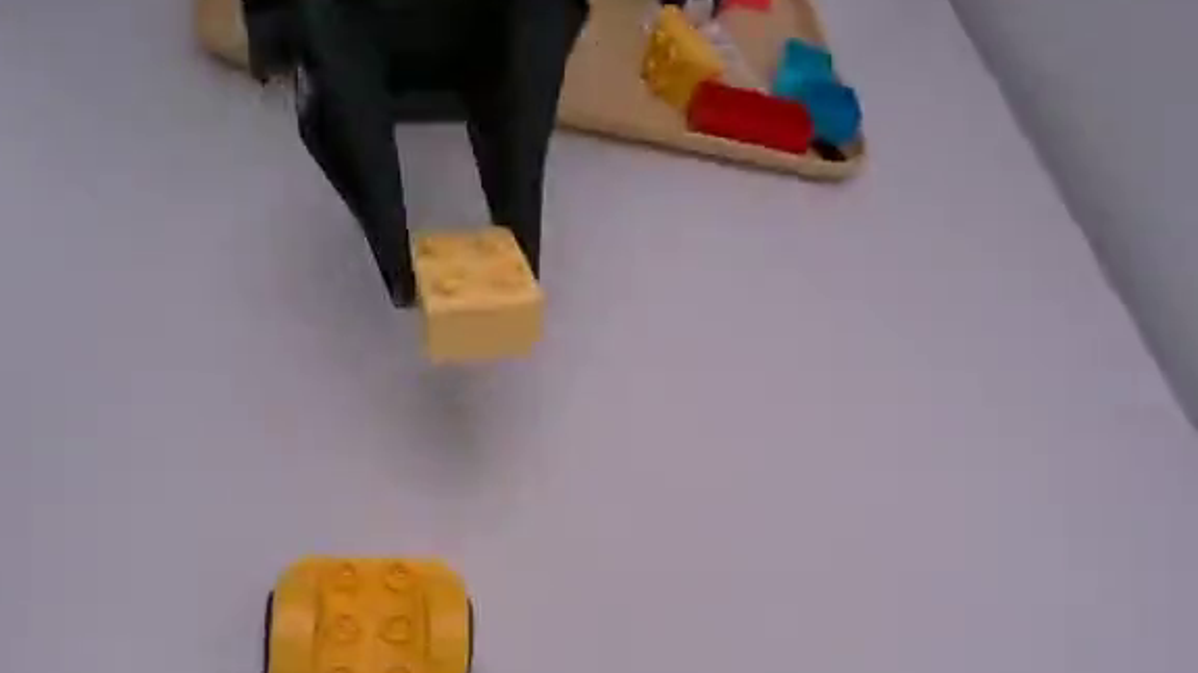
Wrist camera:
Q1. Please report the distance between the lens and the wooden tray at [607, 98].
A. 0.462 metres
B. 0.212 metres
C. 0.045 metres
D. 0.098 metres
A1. A. 0.462 metres

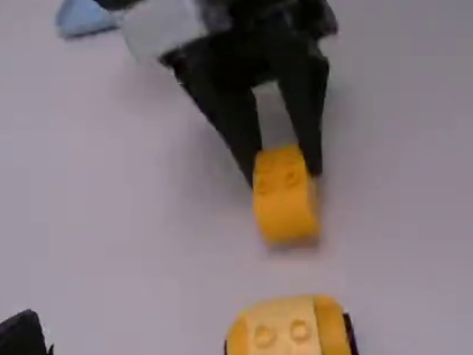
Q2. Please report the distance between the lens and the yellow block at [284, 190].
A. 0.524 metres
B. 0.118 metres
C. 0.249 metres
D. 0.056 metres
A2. C. 0.249 metres

